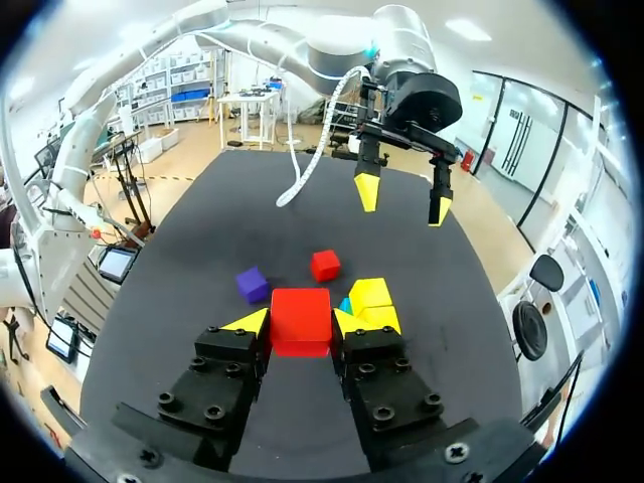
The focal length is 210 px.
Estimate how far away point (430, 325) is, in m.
0.251
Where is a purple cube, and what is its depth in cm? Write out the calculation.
Pixel: (254, 286)
Edges: (246, 272), (260, 300)
Size in pixels = √((260 − 246)² + (300 − 272)²) = 31 px
Actual size ≈ 3.9 cm
Depth = focal length × actual size ÷ size in pixels = 210 × 3.9 ÷ 31 = 26.4 cm
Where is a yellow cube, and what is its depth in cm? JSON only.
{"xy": [369, 292], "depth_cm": 18.7}
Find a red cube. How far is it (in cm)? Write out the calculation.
Pixel: (325, 264)
Edges: (322, 252), (329, 280)
Size in pixels = √((329 − 322)² + (280 − 252)²) = 29 px
Actual size ≈ 4.2 cm
Depth = focal length × actual size ÷ size in pixels = 210 × 4.2 ÷ 29 = 30.4 cm
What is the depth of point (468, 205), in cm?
215.4
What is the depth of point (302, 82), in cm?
309.5
